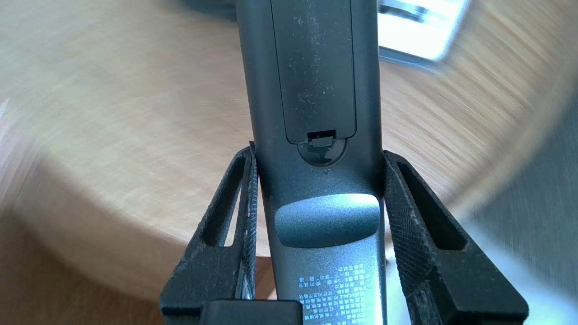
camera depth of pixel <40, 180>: 27.8 cm
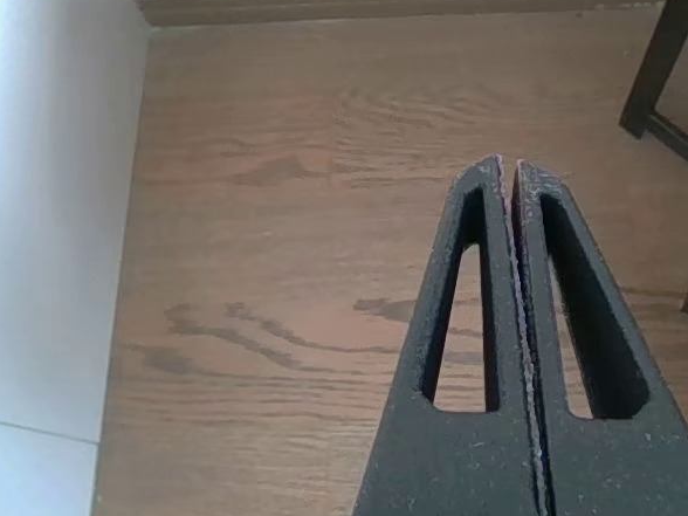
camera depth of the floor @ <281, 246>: 88.4 cm
